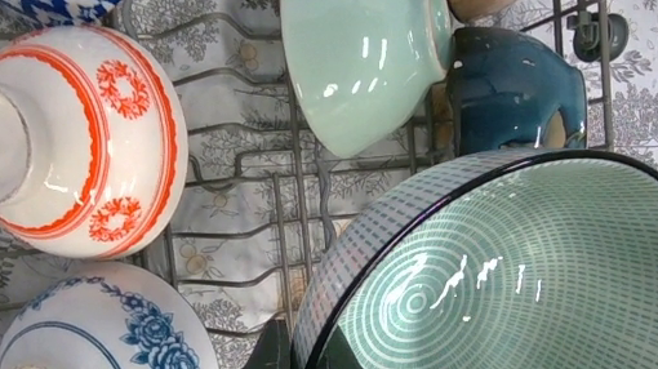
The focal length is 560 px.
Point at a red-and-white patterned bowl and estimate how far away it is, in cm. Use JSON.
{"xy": [66, 121], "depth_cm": 22.2}
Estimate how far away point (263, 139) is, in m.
0.351
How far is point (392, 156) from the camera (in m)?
0.384
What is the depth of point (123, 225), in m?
0.248
